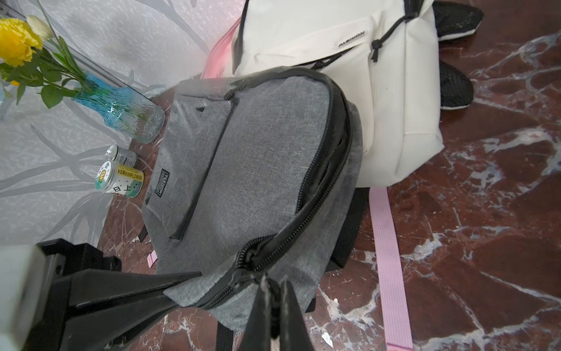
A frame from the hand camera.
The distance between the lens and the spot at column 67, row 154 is 0.608 m.
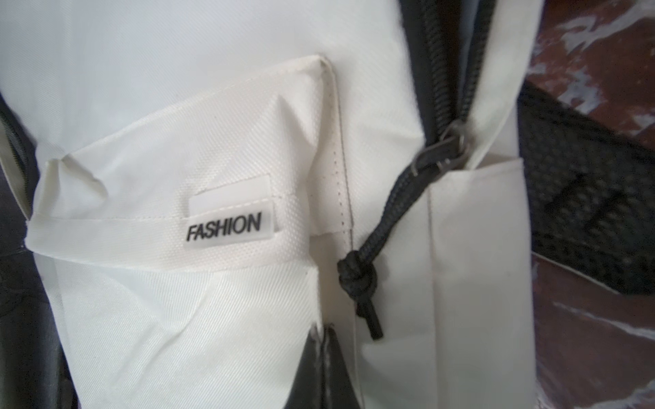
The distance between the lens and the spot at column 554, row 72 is 0.124 m.
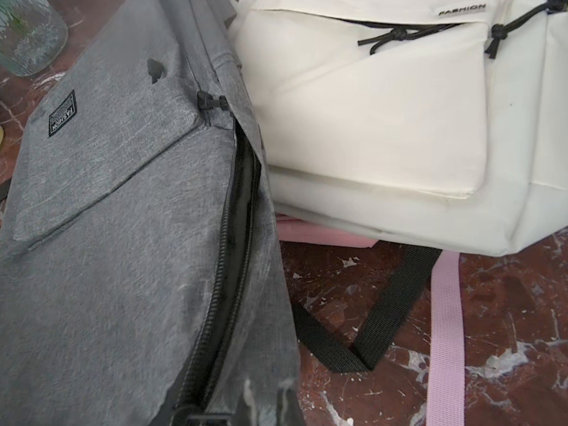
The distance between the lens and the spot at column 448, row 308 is 0.272 m.
